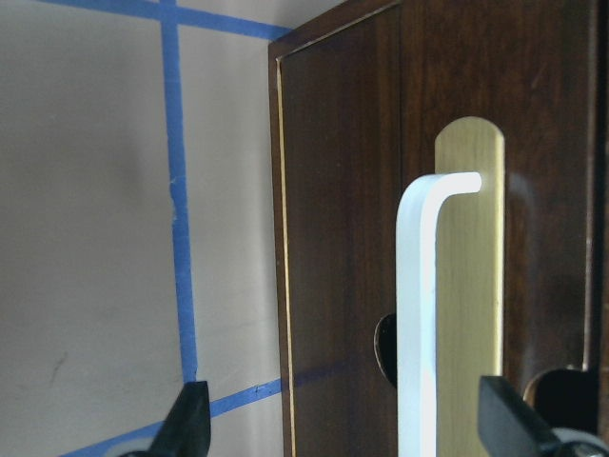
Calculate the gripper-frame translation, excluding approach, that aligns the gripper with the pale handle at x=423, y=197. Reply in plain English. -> The lateral and vertical move bringing the gripper in line with the pale handle at x=423, y=197 is 2.7cm to the right and 6.9cm up.
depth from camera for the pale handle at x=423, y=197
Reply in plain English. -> The distance from the camera to the pale handle at x=423, y=197 is 15.0cm.
